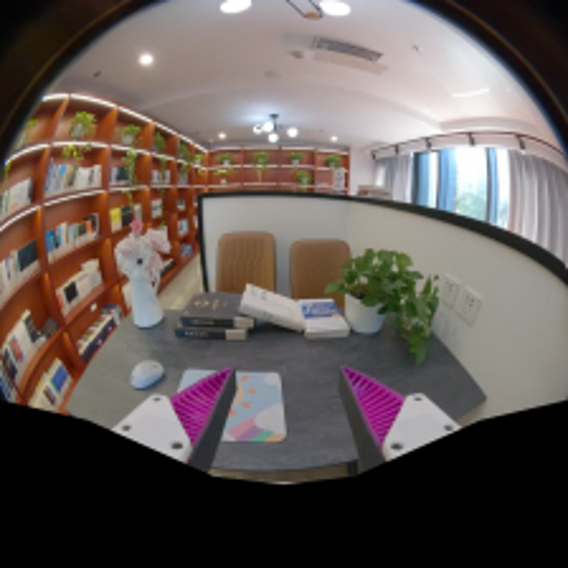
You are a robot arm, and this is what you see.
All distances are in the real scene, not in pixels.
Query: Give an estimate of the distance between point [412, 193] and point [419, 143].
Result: It comes to 0.997 m.
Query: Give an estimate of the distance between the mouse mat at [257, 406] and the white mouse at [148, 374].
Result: It comes to 0.287 m.
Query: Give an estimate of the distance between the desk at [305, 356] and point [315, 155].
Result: It comes to 4.672 m.
